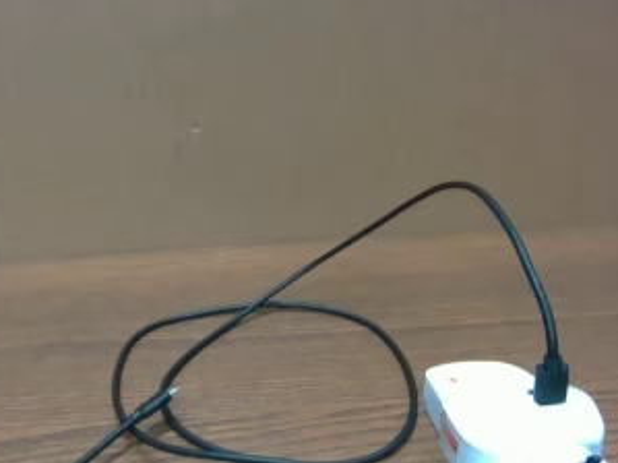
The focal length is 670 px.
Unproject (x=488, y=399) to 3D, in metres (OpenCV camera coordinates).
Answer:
(0.083, 0.080, 0.322)

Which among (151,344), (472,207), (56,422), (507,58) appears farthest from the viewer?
(472,207)

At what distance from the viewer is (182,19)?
0.558m

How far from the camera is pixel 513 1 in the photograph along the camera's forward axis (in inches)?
23.57

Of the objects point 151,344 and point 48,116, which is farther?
point 48,116

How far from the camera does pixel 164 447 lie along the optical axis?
14.29 inches

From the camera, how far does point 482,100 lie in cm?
62.5

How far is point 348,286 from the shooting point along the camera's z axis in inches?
21.86

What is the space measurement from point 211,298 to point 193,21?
230 mm

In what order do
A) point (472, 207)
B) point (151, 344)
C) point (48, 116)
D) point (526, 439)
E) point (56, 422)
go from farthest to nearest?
1. point (472, 207)
2. point (48, 116)
3. point (151, 344)
4. point (56, 422)
5. point (526, 439)

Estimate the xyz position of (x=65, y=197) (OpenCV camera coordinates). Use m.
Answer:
(-0.223, -0.031, 0.593)

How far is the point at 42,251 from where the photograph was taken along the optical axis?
1.991 feet

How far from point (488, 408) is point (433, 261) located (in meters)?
0.286

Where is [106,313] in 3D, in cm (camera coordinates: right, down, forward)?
(-16.0, 6.4, 51.2)

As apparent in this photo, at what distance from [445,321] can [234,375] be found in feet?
0.540

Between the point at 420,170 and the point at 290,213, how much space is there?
0.126 metres

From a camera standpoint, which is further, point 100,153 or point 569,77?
point 569,77

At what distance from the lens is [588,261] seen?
0.601m

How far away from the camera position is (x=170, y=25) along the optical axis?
21.98 inches

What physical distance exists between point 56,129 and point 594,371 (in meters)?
0.457

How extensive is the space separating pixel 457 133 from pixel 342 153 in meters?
0.106

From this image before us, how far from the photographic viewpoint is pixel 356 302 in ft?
1.735

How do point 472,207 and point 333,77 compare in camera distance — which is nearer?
point 333,77
